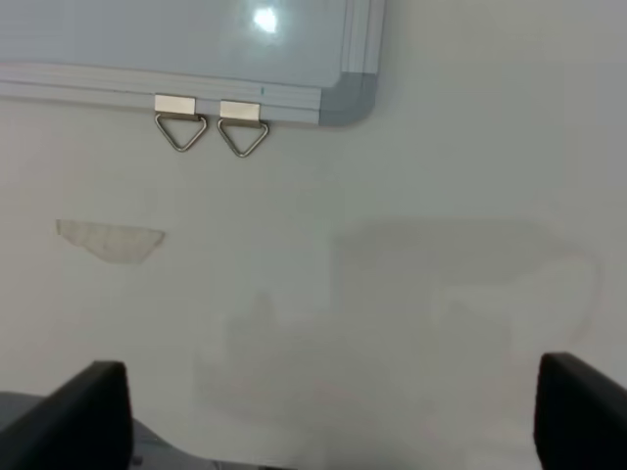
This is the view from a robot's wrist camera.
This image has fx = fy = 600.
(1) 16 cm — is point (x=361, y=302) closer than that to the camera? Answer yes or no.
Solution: No
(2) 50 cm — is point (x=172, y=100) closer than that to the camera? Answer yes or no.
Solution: Yes
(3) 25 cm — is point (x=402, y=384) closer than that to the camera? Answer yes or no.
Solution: No
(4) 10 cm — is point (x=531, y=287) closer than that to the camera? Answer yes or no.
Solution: No
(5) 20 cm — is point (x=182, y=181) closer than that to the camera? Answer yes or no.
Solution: No
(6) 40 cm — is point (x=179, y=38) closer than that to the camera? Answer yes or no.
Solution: Yes
